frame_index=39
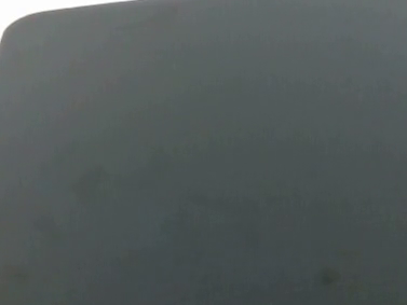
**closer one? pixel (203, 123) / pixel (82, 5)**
Pixel (203, 123).

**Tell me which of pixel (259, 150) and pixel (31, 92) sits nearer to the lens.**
Pixel (259, 150).

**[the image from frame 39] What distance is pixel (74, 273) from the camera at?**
34.0 centimeters.

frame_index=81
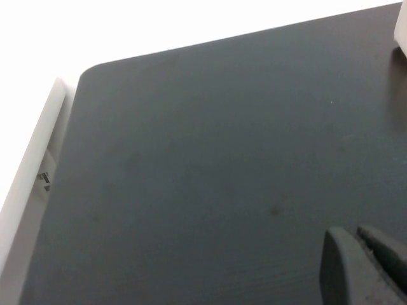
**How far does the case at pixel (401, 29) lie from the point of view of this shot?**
44.8 centimeters.

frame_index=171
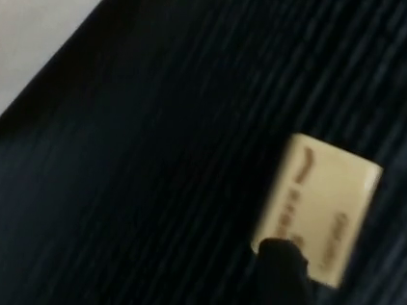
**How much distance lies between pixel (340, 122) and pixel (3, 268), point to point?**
11.4 centimeters.

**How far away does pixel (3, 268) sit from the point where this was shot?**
18.1 centimeters.

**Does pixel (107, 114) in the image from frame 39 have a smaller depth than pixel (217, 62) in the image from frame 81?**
Yes.

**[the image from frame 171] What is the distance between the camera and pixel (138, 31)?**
18.0 centimeters.

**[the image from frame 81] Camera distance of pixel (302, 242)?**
29.2 centimeters.

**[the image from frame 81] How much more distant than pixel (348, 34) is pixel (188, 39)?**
9.1 centimeters.

